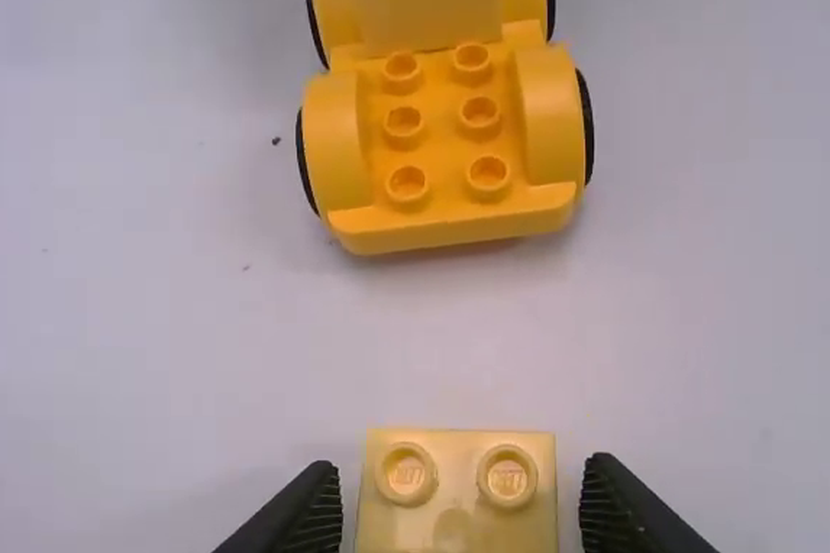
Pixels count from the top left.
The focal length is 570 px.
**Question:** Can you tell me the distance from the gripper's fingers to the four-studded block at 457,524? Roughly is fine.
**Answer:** 1 centimeter

